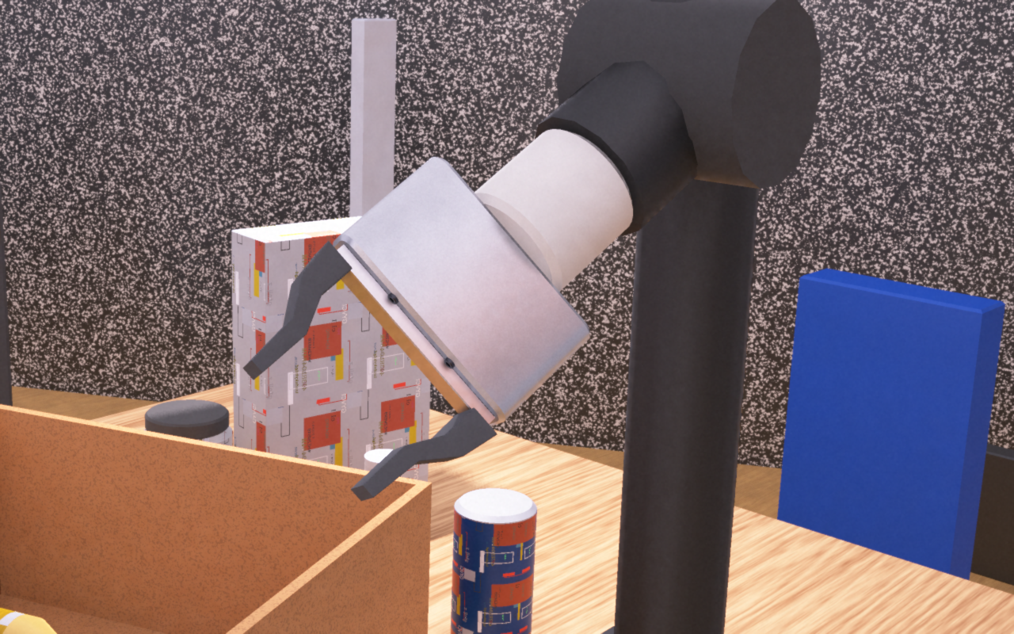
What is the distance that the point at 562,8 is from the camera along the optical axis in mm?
3822

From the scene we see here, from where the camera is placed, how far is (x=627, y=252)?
3946 mm

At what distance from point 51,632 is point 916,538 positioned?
50.04 inches

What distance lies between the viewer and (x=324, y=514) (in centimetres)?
105.9

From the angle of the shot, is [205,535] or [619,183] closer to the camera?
[619,183]

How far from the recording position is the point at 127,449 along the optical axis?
111.3cm

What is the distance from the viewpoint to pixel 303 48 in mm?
4000

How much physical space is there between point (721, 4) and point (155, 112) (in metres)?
3.739

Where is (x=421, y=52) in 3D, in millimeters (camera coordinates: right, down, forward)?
(-239, -736, 3933)

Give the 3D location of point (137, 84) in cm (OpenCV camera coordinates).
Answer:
(-108.1, -68.0, 413.0)

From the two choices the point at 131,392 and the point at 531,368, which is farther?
the point at 131,392

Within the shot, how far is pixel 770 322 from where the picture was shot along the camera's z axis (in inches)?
153.93

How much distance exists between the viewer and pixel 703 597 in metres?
0.783

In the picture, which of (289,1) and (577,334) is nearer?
(577,334)

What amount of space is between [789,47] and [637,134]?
0.272 ft

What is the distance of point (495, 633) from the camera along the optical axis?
1.118m

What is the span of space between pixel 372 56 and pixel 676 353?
325.5 centimetres
